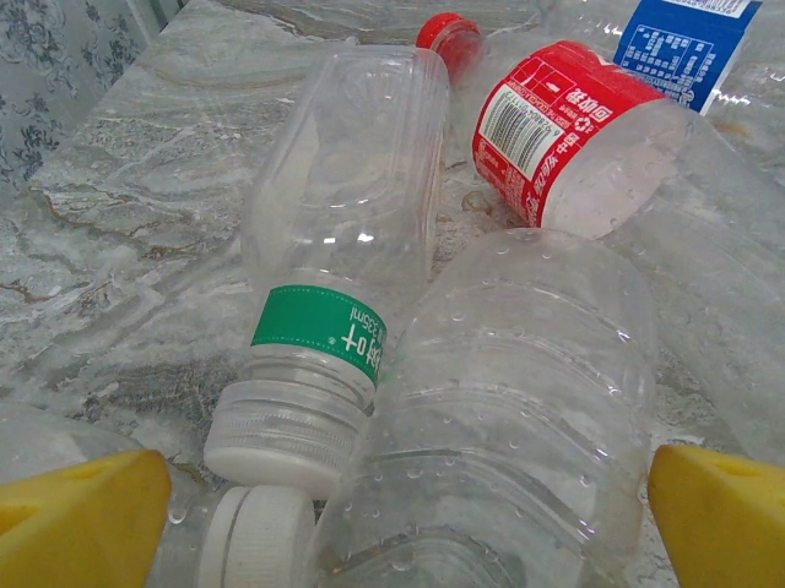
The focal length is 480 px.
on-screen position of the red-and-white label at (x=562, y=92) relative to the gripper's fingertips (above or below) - Above.
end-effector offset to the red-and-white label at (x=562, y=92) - Right by 2.0 inches, up by 2.5 inches and forward by 4.1 inches.
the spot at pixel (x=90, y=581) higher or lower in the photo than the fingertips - Lower.
